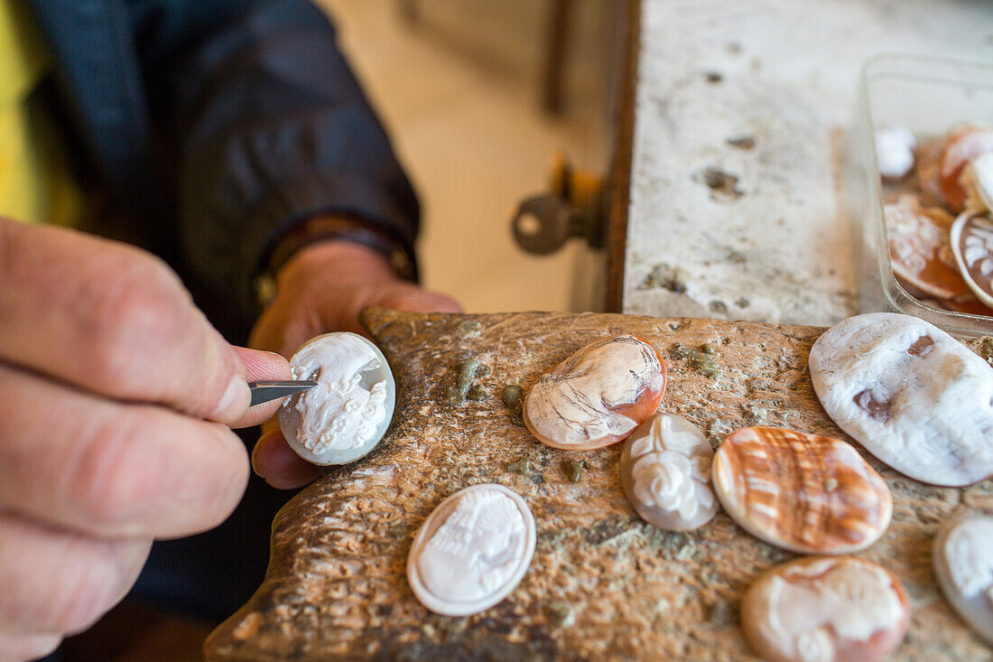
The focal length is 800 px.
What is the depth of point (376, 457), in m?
0.230
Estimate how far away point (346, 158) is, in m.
0.376
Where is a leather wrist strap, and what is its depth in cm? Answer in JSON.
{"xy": [333, 234], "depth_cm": 35.9}
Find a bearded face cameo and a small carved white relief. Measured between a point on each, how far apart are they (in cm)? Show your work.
Bearded face cameo: at (597, 395), depth ≈ 22.1 cm
Small carved white relief: at (472, 551), depth ≈ 20.2 cm
Gap in the image plane ≈ 5.1 cm
Depth gap = 22.1 - 20.2 = 1.9 cm
Total distance = √(gap in the image plane² + depth gap²) = √(5.1² + 1.9²) = 5.4 cm
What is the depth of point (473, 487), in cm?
21.5
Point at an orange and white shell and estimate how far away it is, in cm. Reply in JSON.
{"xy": [801, 491], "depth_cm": 20.1}
